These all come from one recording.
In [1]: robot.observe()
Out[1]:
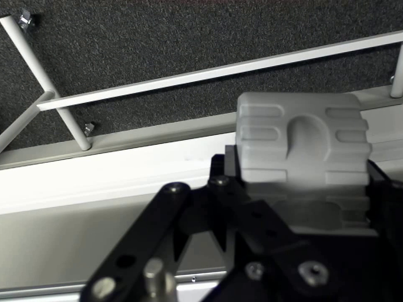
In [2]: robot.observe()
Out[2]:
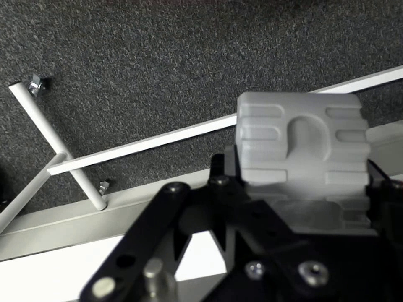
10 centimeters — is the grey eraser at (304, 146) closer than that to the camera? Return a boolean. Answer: False
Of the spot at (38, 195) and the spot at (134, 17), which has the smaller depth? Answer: The spot at (134, 17).
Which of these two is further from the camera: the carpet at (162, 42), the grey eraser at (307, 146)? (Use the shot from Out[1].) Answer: The carpet.
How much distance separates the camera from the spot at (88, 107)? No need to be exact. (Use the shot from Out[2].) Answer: 108 centimeters.
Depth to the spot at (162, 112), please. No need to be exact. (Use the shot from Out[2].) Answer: 106 centimeters.
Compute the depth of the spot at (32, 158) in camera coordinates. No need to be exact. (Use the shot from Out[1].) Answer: 136 centimeters.
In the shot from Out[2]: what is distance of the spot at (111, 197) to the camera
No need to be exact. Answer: 126 centimeters.
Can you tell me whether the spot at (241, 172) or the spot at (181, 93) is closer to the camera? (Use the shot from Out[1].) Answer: The spot at (241, 172).
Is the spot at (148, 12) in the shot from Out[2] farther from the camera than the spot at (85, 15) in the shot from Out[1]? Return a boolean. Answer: False
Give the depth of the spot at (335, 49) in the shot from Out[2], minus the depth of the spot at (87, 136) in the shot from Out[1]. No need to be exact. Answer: -43 centimeters.
